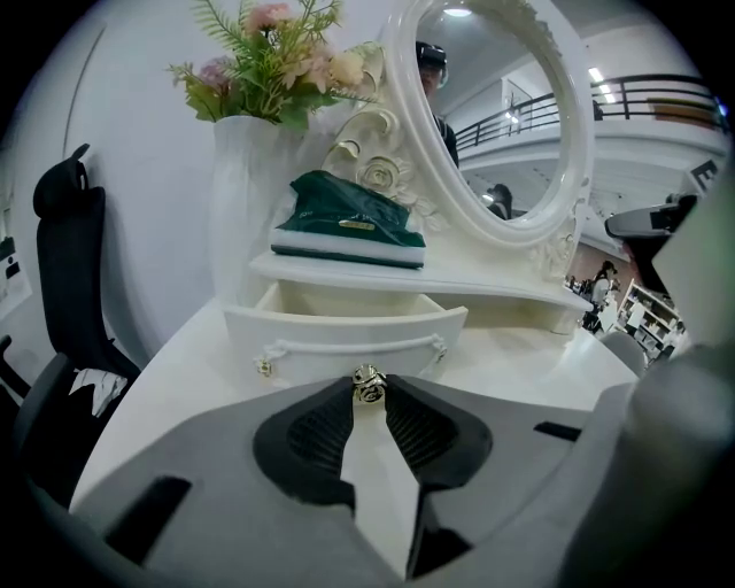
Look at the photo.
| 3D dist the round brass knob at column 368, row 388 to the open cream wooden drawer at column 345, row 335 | 37 millimeters |
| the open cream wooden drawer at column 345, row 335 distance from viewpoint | 107 millimeters |
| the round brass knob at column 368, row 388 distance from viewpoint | 101 millimeters |
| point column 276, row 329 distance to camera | 104 millimeters |
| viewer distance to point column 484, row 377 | 184 millimeters |
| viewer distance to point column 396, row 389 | 94 millimeters |
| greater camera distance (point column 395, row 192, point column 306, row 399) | Point column 395, row 192 |
